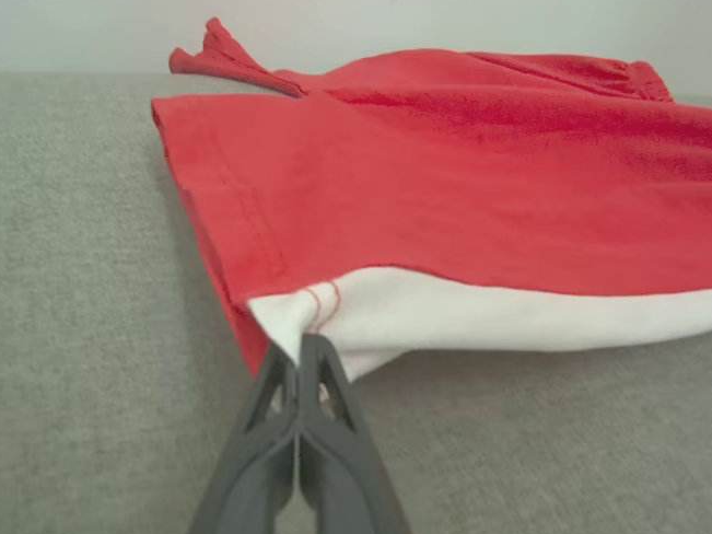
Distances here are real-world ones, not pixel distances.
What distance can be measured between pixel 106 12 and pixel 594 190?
0.327 metres

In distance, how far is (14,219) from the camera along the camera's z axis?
0.492 feet

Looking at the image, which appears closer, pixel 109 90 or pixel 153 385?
pixel 153 385

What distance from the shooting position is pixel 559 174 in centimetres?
22.3

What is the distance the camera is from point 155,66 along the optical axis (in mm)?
395

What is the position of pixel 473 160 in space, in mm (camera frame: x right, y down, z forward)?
(44, -41, 217)

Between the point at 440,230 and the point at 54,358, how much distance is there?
118 mm

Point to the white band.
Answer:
[421,318]

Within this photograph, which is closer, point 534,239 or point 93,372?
point 93,372

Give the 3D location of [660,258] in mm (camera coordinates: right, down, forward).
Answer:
(103, -2, 196)

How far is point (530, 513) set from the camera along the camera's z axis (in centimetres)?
13.3

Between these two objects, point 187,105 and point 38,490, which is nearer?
point 38,490

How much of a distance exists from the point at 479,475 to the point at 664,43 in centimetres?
61.6

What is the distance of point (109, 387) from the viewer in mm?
121

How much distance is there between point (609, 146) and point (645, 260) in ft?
0.223

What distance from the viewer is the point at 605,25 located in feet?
1.813

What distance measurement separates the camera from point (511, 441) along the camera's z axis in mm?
145

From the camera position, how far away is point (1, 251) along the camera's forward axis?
140 mm
